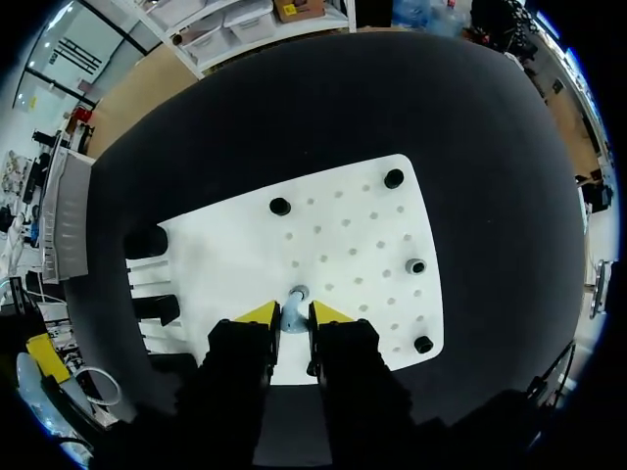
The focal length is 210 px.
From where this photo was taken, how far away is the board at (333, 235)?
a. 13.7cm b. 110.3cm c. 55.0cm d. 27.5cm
a
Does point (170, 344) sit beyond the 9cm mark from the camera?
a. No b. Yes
b
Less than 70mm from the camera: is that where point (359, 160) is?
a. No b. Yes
a
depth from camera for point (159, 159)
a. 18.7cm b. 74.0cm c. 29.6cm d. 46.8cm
a
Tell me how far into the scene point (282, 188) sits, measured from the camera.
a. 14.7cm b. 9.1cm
a
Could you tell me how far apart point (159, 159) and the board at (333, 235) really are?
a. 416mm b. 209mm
b
